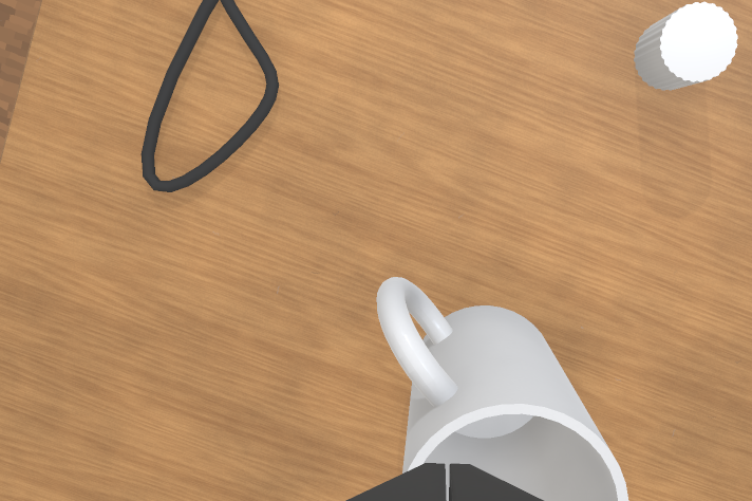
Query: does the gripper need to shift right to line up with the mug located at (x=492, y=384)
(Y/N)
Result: Y.
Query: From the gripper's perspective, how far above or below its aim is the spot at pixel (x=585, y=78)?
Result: 10.9 cm up.
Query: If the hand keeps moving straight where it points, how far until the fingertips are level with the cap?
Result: About 10.9 cm.
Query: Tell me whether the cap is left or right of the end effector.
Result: Right.
